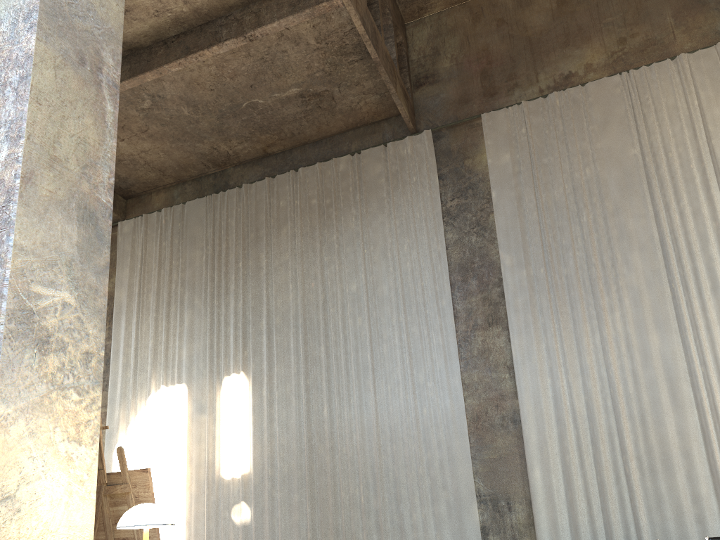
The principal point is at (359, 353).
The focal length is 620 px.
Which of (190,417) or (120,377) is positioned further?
(120,377)

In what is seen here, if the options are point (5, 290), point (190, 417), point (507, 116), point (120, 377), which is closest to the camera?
point (5, 290)

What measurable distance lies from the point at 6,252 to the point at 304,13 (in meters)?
8.16

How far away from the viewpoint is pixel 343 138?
42.7 ft

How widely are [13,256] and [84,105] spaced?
3.68 feet

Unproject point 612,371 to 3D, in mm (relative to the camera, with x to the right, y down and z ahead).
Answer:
(3944, 282, 9668)

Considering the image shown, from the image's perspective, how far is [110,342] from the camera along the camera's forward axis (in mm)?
14005

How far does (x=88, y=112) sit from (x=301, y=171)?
9.83 metres

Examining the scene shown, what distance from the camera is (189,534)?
11.8m

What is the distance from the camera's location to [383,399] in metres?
11.0

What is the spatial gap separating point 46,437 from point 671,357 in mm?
9072

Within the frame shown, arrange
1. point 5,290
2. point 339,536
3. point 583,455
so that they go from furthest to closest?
point 339,536
point 583,455
point 5,290

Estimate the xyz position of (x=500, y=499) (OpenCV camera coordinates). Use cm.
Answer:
(229, 237, 1002)

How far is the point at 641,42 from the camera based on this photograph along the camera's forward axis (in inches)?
437

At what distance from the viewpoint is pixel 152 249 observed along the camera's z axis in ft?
46.1

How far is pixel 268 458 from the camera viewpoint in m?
11.6

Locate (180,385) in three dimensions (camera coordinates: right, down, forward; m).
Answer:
(-3.71, 0.66, 12.77)

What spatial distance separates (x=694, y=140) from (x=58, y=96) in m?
10.1

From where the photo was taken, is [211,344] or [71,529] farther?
[211,344]

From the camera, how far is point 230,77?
37.2ft

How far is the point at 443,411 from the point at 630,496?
3.15m

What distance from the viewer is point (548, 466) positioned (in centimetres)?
970

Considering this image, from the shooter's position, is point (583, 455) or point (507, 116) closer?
point (583, 455)
